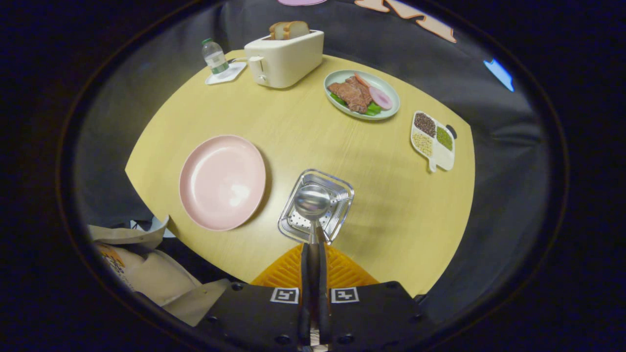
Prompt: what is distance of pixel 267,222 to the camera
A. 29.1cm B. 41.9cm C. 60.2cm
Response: A

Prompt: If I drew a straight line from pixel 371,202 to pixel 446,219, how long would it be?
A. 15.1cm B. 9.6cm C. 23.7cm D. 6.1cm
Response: C

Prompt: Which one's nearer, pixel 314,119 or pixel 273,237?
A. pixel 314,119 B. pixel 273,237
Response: B

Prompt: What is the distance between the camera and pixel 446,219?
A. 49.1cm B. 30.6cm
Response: B

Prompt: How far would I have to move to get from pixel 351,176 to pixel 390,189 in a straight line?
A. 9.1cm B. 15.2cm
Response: A

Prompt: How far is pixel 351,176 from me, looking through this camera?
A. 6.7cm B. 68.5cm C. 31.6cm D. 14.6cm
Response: C

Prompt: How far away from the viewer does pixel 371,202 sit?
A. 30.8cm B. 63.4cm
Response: A

